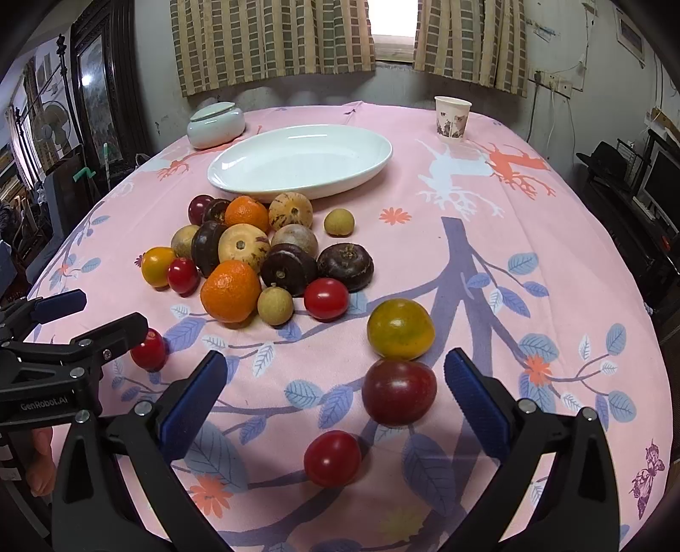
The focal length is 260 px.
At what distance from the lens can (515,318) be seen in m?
0.173

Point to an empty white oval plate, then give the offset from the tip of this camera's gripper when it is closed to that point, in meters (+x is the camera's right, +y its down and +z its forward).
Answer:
(300, 161), offset (-0.055, -0.207, 0.228)

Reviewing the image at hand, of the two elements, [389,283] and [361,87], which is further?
[361,87]

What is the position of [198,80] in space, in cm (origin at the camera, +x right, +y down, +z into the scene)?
(-66.8, -95.4, 86.1)

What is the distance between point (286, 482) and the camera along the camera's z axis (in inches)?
4.36

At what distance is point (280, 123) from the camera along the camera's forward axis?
0.508 meters

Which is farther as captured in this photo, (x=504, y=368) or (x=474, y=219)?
(x=474, y=219)

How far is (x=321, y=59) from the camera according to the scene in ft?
2.428

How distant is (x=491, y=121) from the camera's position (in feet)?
1.684

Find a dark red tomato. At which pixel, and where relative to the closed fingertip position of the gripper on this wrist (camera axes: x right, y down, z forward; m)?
(398, 392), offset (0.029, 0.019, -0.013)

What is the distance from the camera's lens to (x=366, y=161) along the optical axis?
34.4 centimetres

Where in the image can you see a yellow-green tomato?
(400, 328)

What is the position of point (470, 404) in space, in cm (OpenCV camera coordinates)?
(5.0, 4.8, 8.1)

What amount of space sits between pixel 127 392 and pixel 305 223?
0.716 feet

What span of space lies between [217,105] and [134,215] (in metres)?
0.327

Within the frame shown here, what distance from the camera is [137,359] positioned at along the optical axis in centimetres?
14.6

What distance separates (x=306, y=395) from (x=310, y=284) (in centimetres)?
7.6

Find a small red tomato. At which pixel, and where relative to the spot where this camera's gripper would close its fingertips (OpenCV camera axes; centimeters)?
[332, 457], offset (-0.3, 4.8, -2.8)

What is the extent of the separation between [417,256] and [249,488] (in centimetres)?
21.9

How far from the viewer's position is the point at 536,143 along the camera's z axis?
2.666 ft

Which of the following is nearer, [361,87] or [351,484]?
[351,484]
